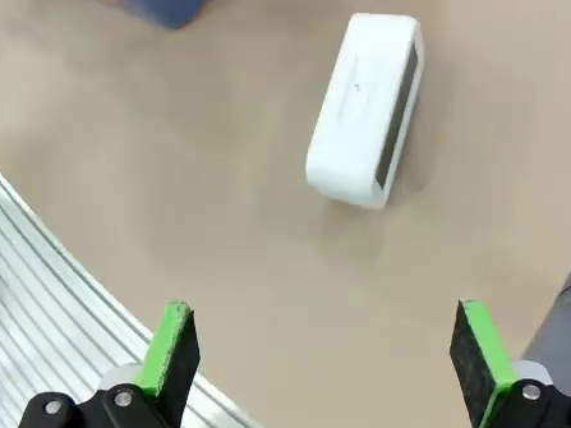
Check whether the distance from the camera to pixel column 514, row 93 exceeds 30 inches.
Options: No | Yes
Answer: No
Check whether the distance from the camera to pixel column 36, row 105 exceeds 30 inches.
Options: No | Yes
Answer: No
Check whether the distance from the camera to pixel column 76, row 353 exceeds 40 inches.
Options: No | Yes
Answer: No
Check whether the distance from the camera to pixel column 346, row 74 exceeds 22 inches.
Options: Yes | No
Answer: No
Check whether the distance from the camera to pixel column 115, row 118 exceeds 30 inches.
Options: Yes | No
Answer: No
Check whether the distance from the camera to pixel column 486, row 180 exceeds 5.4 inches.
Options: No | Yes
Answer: Yes
